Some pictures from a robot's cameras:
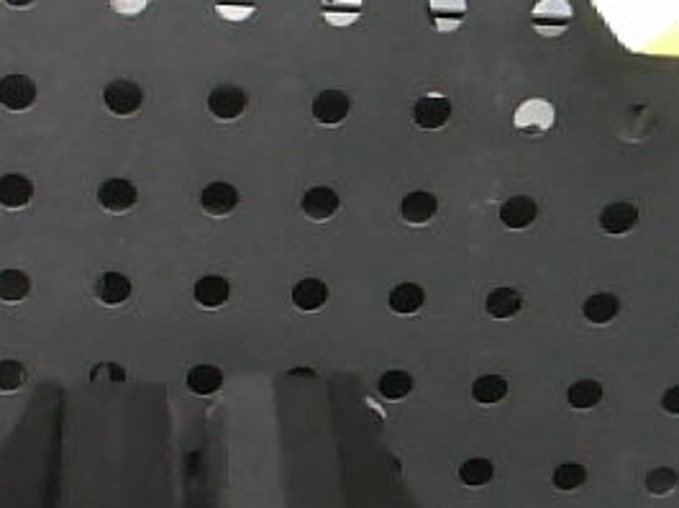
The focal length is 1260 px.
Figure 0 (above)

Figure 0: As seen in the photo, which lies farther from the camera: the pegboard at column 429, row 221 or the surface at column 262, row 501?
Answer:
pegboard at column 429, row 221
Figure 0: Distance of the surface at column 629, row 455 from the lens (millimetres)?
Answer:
224
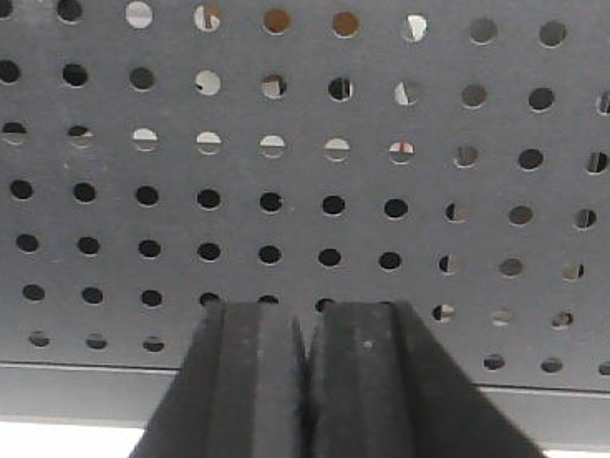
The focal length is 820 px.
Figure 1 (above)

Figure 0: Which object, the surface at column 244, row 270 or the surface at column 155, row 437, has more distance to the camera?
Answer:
surface at column 244, row 270
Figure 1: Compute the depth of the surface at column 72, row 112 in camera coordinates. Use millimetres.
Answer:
198
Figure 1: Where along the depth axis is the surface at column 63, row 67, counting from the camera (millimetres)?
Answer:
192
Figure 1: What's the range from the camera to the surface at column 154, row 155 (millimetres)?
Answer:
203
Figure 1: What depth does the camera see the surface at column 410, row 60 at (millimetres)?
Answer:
189
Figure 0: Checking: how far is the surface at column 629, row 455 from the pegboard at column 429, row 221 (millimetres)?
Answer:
56
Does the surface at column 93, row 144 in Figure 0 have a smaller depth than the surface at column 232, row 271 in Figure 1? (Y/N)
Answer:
Y
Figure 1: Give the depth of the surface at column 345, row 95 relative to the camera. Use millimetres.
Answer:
196
